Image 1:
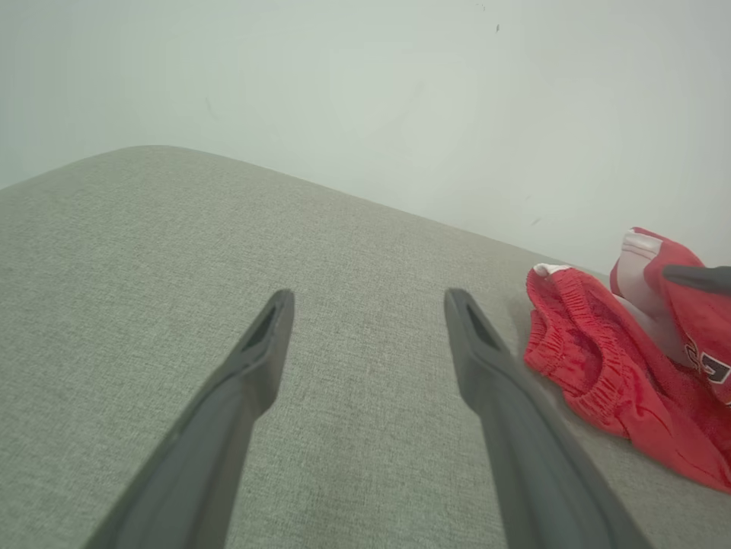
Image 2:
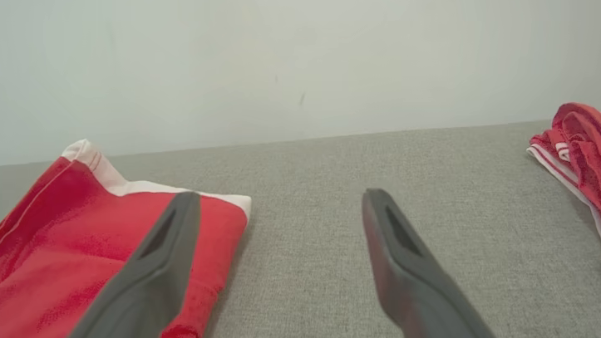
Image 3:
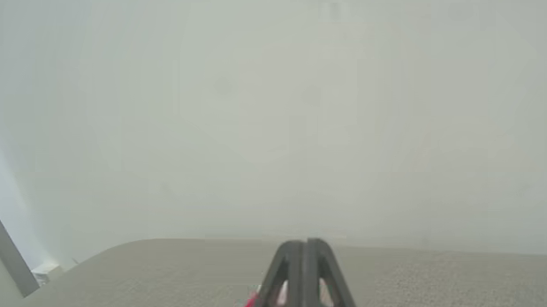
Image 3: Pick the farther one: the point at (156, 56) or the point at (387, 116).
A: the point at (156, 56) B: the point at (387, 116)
A
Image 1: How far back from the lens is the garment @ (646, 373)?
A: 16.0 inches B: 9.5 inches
B
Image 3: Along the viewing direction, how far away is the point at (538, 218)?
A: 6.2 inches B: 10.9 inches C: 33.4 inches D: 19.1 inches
D
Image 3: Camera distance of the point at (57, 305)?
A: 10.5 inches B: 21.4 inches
B
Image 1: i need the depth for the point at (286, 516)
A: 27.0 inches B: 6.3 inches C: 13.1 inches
B
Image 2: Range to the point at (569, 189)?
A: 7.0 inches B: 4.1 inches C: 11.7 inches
C
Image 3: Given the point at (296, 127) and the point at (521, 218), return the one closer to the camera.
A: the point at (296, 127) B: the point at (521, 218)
B
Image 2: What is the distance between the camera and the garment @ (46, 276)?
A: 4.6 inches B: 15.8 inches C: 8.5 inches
C
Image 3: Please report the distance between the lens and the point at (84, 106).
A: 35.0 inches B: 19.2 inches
A
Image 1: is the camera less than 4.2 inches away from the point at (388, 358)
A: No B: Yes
A
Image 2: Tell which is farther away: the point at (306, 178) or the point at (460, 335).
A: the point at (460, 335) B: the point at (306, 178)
B
